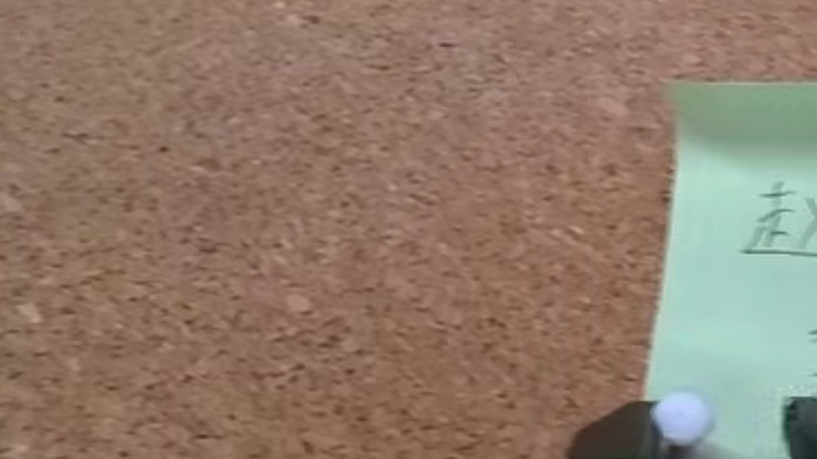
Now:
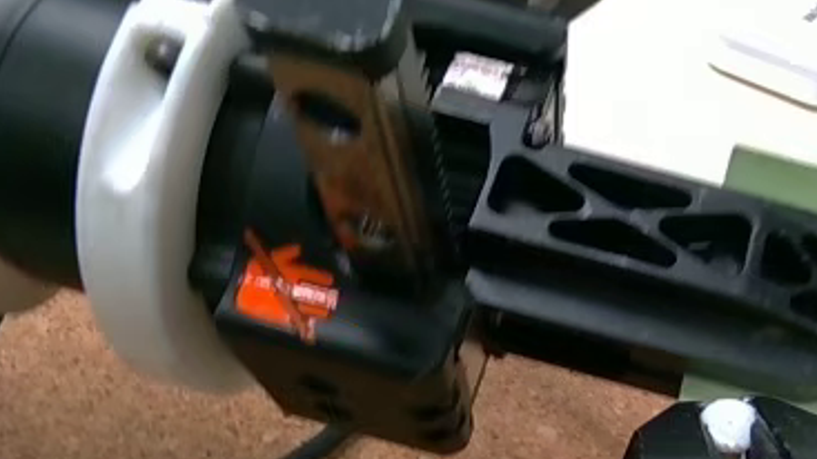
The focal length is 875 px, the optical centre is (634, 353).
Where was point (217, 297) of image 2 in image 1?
out of view
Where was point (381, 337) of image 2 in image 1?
moved
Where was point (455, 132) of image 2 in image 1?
out of view
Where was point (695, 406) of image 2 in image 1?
on the gripper
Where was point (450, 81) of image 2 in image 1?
out of view
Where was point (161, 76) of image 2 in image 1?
out of view
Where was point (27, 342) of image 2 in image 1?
out of view
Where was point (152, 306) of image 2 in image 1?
out of view
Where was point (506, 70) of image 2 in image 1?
out of view
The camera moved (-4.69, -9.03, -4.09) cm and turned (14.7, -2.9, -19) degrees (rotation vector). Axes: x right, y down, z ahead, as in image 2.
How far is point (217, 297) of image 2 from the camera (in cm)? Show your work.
In image 1: out of view, so can't triangulate
Depth by eye ~ 11.4 cm
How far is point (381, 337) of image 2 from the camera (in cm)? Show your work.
In image 1: it moved, so can't triangulate
Depth by eye ~ 11.1 cm
